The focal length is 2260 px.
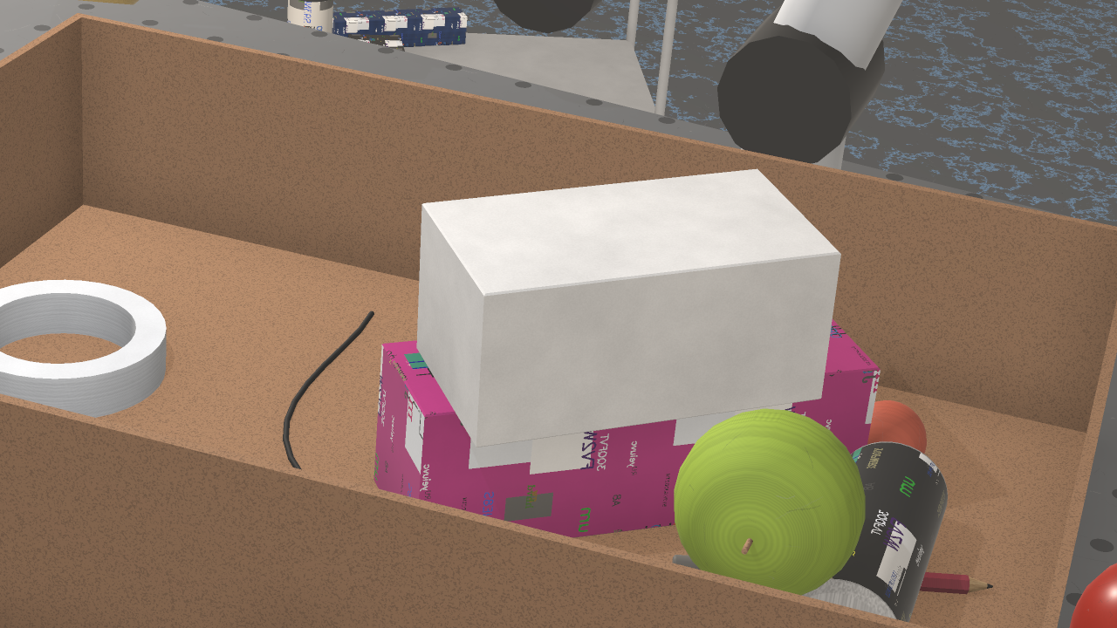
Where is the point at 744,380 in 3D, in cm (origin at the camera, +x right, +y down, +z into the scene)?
(8.4, 3.0, 101.3)

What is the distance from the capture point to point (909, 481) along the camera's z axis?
1032mm

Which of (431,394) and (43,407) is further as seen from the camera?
(431,394)

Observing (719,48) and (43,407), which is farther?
(719,48)

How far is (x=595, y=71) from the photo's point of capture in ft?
10.35

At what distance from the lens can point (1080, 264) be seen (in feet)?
3.79

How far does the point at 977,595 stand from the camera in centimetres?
104.7

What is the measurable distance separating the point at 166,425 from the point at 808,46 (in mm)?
401

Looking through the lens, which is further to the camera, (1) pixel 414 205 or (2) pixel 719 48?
(2) pixel 719 48

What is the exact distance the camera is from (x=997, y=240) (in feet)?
3.82

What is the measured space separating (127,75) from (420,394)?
368 millimetres

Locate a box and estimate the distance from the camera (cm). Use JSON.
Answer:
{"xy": [622, 304], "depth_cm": 96.9}

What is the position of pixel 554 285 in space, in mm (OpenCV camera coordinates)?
(-2, -12, 953)

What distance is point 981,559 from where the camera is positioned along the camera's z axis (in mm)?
1074

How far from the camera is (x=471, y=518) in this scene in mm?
852

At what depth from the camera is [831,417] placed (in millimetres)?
1079

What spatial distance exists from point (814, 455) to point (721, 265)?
10.5cm

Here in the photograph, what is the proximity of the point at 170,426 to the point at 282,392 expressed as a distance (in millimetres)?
66
